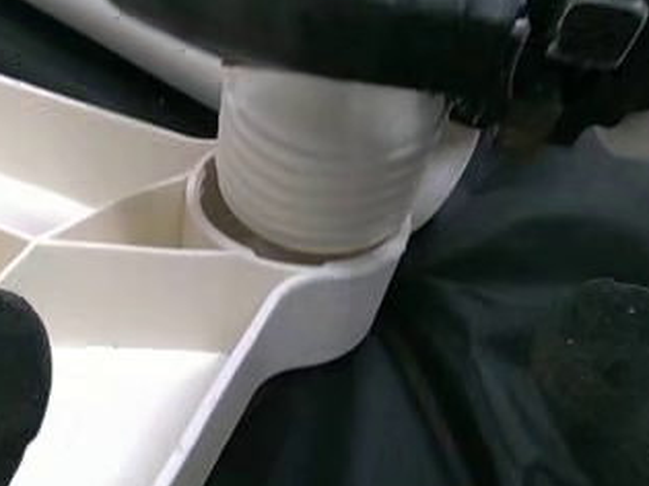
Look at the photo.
Input: Now determine: pixel (x=446, y=400) or pixel (x=345, y=274), which is farther from the camera? Tell me briefly.
Output: As for pixel (x=446, y=400) and pixel (x=345, y=274), the farther away is pixel (x=446, y=400).
Input: what's the real distance pixel (x=645, y=390) to pixel (x=446, y=400)
Report lengths in centimeters. Tell me briefly.
Output: The segment joining pixel (x=645, y=390) and pixel (x=446, y=400) has a length of 14.0cm.
Input: What's the camera's distance to pixel (x=615, y=110)? Report lengths in centimeters. Tell me briefly.
Output: Looking through the camera, pixel (x=615, y=110) is about 14.1cm away.
Input: What is the distance between the camera and pixel (x=19, y=355)? Report lengths in centimeters. Tell me briefly.
Output: The camera is separated from pixel (x=19, y=355) by 8.7cm.
Input: how far away is pixel (x=355, y=435) from the camera in this shot
Report lengths in centimeters. Tell me briefly.
Output: The camera is separated from pixel (x=355, y=435) by 20.7cm.
